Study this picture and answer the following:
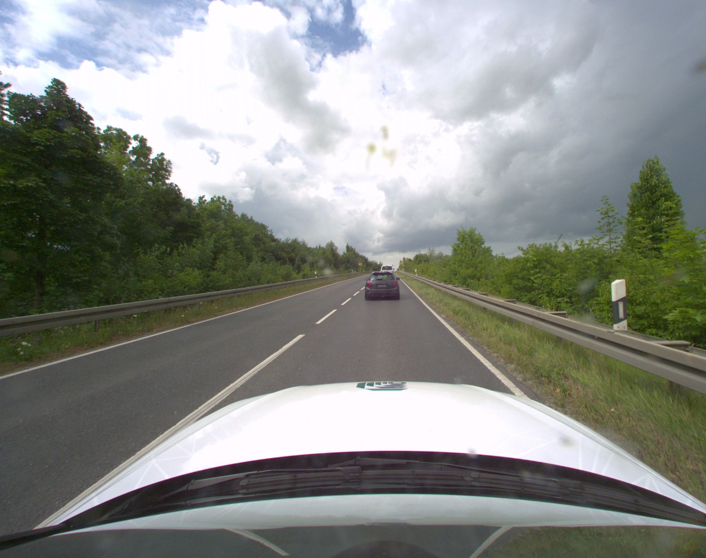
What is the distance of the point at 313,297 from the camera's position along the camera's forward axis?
1745 centimetres

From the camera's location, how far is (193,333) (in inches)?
314

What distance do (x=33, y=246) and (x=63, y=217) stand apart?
954 millimetres

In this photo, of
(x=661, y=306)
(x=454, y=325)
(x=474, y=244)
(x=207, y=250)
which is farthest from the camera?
(x=474, y=244)

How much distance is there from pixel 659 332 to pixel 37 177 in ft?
47.3

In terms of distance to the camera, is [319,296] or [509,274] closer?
[509,274]

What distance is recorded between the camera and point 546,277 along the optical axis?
870cm

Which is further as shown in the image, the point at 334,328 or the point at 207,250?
the point at 207,250

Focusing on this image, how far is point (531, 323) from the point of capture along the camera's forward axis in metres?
5.03

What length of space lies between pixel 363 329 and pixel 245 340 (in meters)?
2.75

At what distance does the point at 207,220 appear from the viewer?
1251 inches

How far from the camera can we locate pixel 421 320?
880cm

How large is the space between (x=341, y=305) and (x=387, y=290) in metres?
2.42

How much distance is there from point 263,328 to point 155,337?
7.89ft

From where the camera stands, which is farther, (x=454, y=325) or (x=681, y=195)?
(x=681, y=195)

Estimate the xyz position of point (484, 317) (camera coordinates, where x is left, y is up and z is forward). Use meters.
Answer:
(-3.42, -0.99, 7.61)

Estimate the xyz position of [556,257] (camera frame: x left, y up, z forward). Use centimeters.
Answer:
(-577, 59, 810)

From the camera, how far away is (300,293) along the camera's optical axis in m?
20.6

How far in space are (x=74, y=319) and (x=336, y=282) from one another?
89.4ft

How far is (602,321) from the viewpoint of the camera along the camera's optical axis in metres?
5.68

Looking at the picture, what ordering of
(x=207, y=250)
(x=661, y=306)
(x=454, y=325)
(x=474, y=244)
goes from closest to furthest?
(x=661, y=306) < (x=454, y=325) < (x=207, y=250) < (x=474, y=244)

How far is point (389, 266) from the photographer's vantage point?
41.8 m

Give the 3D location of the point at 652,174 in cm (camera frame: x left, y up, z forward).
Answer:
(-1033, 352, 950)
